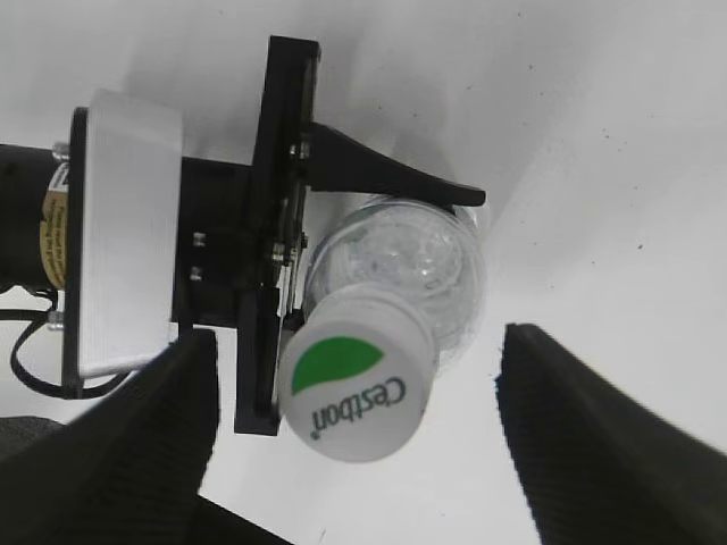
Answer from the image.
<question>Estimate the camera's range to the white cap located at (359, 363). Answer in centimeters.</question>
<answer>~10.3 cm.</answer>
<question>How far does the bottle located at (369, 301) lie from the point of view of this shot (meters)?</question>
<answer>~0.112 m.</answer>
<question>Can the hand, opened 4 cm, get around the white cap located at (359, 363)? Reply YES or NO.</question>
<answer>YES.</answer>
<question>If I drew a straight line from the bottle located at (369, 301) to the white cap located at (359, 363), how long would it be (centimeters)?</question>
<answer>~1.4 cm.</answer>
